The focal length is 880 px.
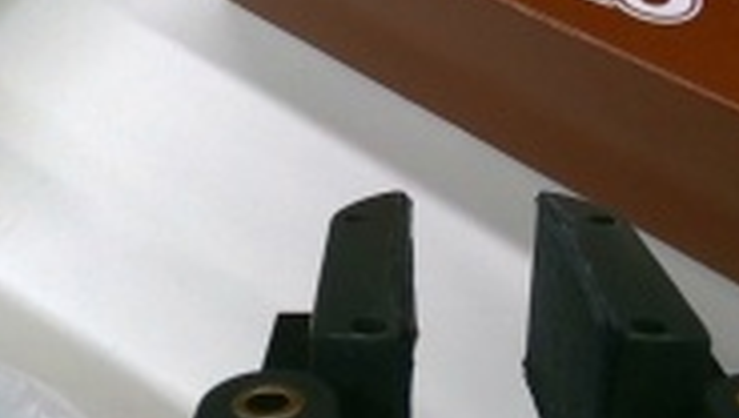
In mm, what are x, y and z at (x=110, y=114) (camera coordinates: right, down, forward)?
(-67, -24, 229)

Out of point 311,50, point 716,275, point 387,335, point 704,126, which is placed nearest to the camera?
point 387,335

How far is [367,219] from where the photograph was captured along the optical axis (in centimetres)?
10.1

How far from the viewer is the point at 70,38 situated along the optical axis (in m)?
0.24

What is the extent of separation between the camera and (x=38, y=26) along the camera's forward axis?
248mm

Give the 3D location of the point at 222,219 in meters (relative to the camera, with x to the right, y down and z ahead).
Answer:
(-0.034, 0.003, 0.208)

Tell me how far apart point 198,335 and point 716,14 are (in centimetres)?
12.4

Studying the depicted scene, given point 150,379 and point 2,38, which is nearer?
point 150,379

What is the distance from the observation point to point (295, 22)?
22.8cm

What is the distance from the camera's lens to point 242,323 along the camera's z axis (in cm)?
19.3

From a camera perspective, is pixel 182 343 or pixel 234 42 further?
pixel 234 42

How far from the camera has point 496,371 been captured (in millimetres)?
179

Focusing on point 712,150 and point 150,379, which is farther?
point 150,379

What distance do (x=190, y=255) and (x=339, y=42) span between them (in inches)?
2.54

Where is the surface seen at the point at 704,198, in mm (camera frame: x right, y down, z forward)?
(65, -2, 168)

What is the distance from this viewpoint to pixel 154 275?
0.20m

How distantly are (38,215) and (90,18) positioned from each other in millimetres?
64

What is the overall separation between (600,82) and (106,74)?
13.5 centimetres

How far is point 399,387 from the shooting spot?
0.08 m

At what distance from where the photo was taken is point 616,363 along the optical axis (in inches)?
2.98

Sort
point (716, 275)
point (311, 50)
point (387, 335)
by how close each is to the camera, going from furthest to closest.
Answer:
point (311, 50)
point (716, 275)
point (387, 335)

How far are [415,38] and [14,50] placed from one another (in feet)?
0.39

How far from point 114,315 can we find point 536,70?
0.352ft
